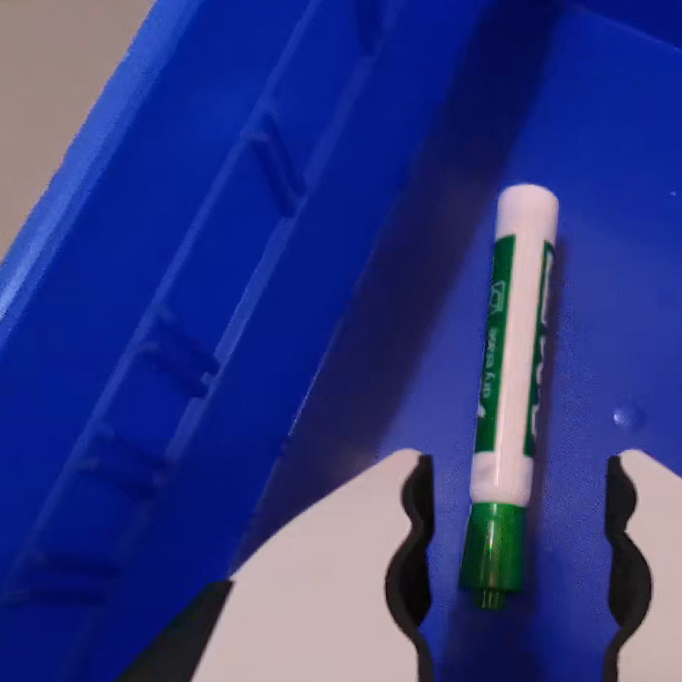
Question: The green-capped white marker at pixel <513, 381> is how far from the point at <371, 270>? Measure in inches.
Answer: about 2.4 in

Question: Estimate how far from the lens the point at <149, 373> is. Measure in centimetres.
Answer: about 14.3 cm

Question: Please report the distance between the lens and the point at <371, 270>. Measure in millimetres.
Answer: about 223 mm

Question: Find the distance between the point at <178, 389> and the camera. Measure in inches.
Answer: about 6.0 in

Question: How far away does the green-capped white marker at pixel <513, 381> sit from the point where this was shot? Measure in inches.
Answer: about 7.2 in

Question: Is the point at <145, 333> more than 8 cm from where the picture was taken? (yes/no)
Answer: yes

